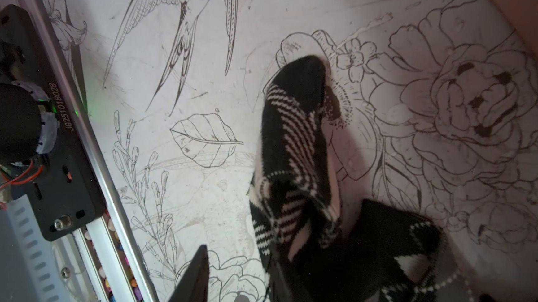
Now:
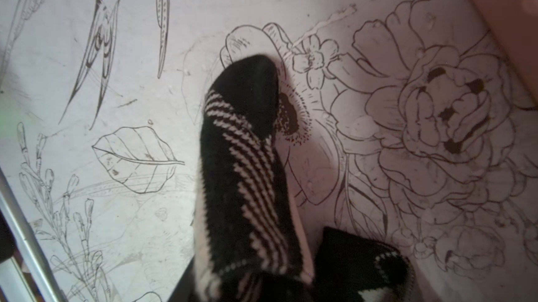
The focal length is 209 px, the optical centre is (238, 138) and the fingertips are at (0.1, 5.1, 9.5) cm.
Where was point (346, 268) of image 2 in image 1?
[382, 234]
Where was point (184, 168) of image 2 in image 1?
[243, 147]
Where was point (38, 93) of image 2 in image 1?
[131, 88]
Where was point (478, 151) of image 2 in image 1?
[508, 135]
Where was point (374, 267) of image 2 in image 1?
[409, 235]
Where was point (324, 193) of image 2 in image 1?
[363, 170]
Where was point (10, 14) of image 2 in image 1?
[116, 30]
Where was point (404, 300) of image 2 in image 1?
[436, 261]
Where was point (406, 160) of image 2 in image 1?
[439, 142]
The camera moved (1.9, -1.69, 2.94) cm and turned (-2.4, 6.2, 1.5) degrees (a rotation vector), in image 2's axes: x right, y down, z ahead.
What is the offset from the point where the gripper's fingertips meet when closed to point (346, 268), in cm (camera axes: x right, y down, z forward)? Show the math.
Same point in image 1: (382, 234)
Lens distortion: small
Corrected for the turn = (382, 234) rotated by (2.4, -6.2, -1.5) degrees = (351, 215)
Disparity in y = 215 - 268 = -53 px
Pixels from centre = 215 - 138 = 77 px
Depth = (focal length · move down - pixels from centre · move ahead) / disparity = (209 · (-1.69) - 77 · 2.94) / (-53) = (-353.21 - 226.38) / (-53) = -579.59 / (-53) = 10.9 cm
Right of the camera ≈ 5.6 cm
Down from the camera ≈ 6.4 cm
Offset = (right, down, depth) - fingertips = (5.6, 6.4, 10.9) - (0.1, 5.1, 9.5) = (5.5, 1.3, 1.4) cm
Between the fingers? no
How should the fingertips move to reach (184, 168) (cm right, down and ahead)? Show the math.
Same point in image 1: (243, 147)
Lens distortion: small
Corrected for the turn = (243, 147) rotated by (2.4, -6.2, -1.5) degrees = (220, 138)
Disparity in x = 220 - 184 = 36 px
Pixels from centre = 220 - 238 = -18 px
Depth = (focal length · move right - pixels from centre · move ahead) / disparity = (209 · 1.9 - (-18) · 2.94) / 36 = (397.1 - (-52.92)) / 36 = 450.02 / 36 = 12.5 cm
Right of the camera ≈ -3.2 cm
Down from the camera ≈ 1.6 cm
Offset = (right, down, depth) - fingertips = (-3.2, 1.6, 12.5) - (0.1, 5.1, 9.5) = (-3.3, -3.5, 3.0) cm
Between the fingers? no
